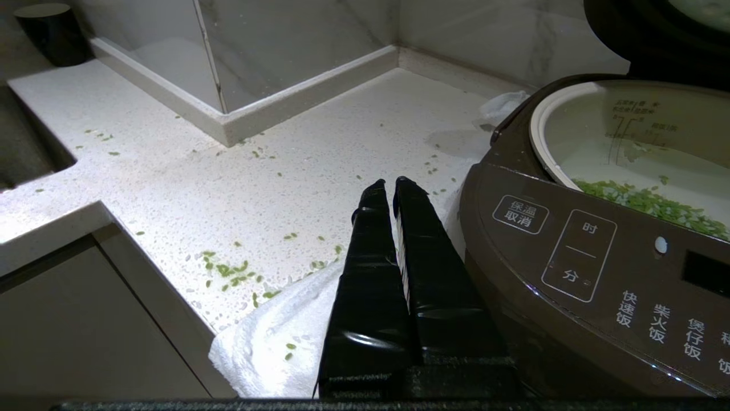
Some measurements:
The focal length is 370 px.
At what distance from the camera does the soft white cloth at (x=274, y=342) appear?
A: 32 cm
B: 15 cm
A
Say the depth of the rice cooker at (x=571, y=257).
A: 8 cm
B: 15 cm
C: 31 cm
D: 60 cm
B
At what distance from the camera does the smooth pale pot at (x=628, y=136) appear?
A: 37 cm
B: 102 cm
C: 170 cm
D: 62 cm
A
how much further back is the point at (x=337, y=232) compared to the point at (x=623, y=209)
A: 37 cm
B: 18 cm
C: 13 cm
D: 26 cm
D
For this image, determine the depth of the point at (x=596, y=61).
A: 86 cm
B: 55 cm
B
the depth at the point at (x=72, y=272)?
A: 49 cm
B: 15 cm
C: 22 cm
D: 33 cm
A
